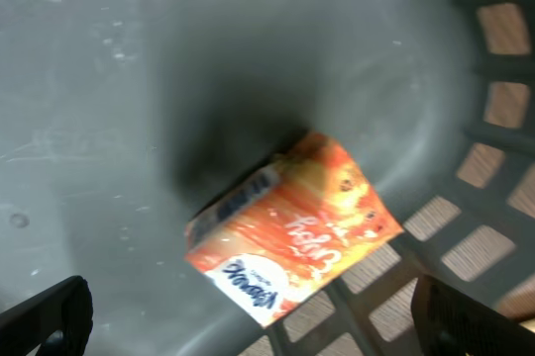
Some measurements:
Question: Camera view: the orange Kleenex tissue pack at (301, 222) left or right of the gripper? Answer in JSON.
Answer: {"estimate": "right"}

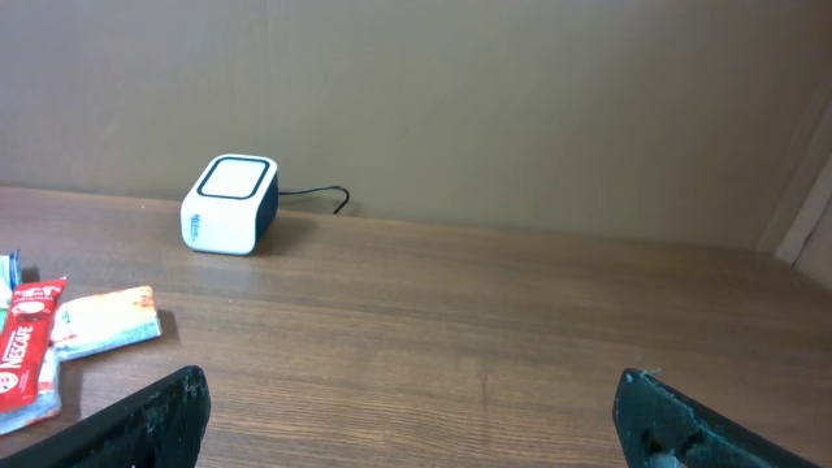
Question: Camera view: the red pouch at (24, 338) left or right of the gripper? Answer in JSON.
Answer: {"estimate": "left"}

